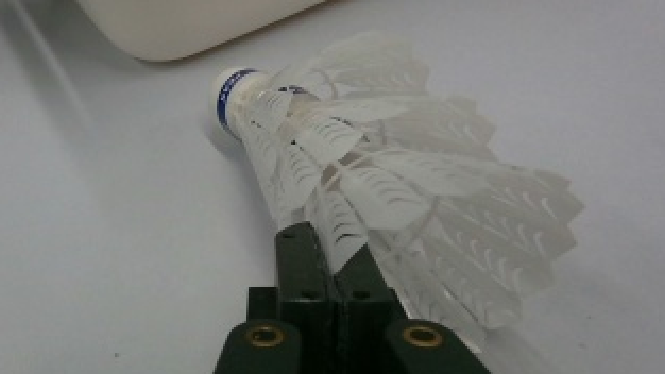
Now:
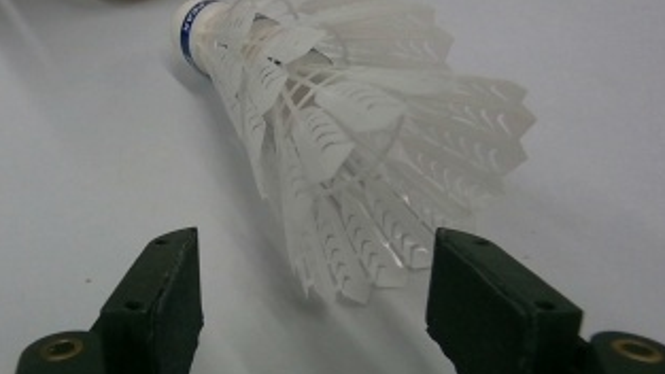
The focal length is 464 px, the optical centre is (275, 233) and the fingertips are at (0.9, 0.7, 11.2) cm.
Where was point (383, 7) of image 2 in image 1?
[423, 92]
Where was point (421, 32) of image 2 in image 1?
[462, 119]
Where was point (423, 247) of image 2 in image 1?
[465, 333]
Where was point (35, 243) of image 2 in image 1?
[67, 311]
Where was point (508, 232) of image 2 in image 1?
[561, 318]
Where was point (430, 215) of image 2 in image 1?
[470, 297]
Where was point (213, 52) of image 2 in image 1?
[248, 124]
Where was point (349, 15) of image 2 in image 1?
[387, 97]
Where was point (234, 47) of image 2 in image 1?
[269, 123]
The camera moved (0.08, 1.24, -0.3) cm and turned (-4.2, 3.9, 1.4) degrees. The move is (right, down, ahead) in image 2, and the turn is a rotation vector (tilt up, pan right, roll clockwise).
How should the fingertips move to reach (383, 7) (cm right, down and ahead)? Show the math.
Match in image 1: (423, 92)
Lens distortion: small
Corrected for the turn = (423, 92) rotated by (4.2, -3.9, -1.4) degrees = (388, 54)
Shift in y = 54 − 7 = 47 px
Pixels from centre = 54 − 233 = -179 px
Depth = (focal length × move down − pixels from centre × move ahead) ÷ shift = (464 × 1.24 − (-179) × (-0.3)) ÷ 47 = (575.36 − 53.7) ÷ 47 = 521.66 ÷ 47 = 11.1 cm
Right of the camera = (x − centre x) × depth ÷ focal length = (383 − 275) × 11.1 ÷ 464 = 2.6 cm
Down from the camera = (y − centre y) × depth ÷ focal length = (7 − 233) × 11.1 ÷ 464 = -5.4 cm
Offset = (right, down, depth) − fingertips = (2.6, -5.4, 11.1) − (0.9, 0.7, 11.2) = (1.7, -6.1, -0.1) cm
Would closing now pinch that exact spot? no
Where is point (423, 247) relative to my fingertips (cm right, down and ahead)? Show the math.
Match in image 1: (465, 333)
Lens distortion: small
Corrected for the turn = (465, 333) rotated by (4.2, -3.9, -1.4) degrees = (429, 292)
Shift in y = 292 − 247 = 45 px
Pixels from centre = 292 − 233 = 59 px
Depth = (focal length × move down − pixels from centre × move ahead) ÷ shift = (464 × 1.24 − 59 × (-0.3)) ÷ 45 = (575.36 − (-17.7)) ÷ 45 = 593.06 ÷ 45 = 13.2 cm
Right of the camera = (x − centre x) × depth ÷ focal length = (423 − 275) × 13.2 ÷ 464 = 4.2 cm
Down from the camera = (y − centre y) × depth ÷ focal length = (247 − 233) × 13.2 ÷ 464 = 0.4 cm
Offset = (right, down, depth) − fingertips = (4.2, 0.4, 13.2) − (0.9, 0.7, 11.2) = (3.3, -0.3, 2.0) cm
Would closing now pinch that exact spot? no
